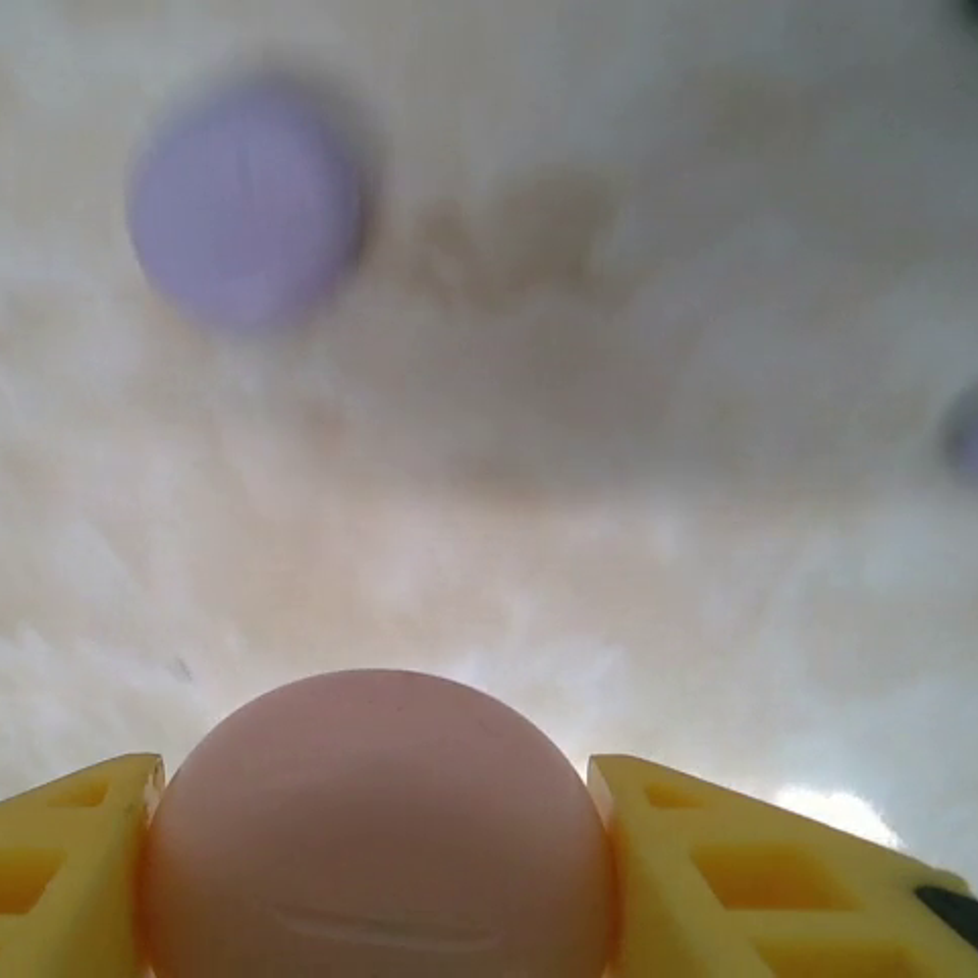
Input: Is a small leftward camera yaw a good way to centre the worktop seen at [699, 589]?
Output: no
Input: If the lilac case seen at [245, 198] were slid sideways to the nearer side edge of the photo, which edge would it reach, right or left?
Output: left
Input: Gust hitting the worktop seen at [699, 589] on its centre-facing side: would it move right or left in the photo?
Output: right
